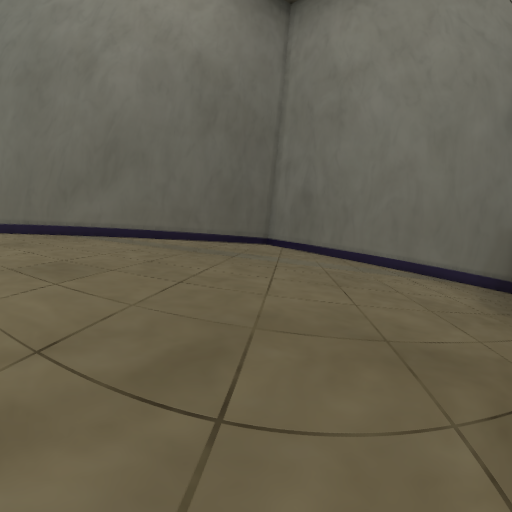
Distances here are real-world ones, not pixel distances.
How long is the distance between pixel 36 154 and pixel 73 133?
25.6 cm

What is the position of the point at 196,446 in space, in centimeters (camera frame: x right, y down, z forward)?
(-3.6, 11.7, 12.7)

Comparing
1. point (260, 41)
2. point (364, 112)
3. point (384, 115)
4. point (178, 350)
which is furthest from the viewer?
point (260, 41)

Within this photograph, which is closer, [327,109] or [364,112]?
[364,112]

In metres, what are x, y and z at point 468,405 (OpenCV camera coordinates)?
(0.197, 0.139, 0.155)

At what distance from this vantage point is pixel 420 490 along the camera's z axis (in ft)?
0.276

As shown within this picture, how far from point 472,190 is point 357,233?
2.448ft

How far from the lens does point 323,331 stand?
1.143 feet

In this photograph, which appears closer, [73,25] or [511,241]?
[511,241]

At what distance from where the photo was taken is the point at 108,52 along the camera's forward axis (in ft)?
3.674

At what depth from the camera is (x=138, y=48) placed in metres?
1.230

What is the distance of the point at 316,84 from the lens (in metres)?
1.724

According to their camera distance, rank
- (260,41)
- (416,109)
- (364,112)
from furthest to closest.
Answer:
1. (260,41)
2. (364,112)
3. (416,109)

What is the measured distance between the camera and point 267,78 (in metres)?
1.901

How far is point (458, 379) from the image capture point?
7.98 inches

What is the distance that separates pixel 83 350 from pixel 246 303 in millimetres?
289

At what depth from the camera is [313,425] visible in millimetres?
156

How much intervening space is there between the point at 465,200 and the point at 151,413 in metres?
1.448

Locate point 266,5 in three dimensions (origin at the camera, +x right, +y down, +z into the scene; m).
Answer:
(0.104, -2.480, 1.723)

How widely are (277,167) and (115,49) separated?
61.90 inches

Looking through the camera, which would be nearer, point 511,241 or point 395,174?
point 511,241

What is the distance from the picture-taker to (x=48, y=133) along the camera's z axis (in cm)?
104.4

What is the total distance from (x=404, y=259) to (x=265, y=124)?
4.948 ft
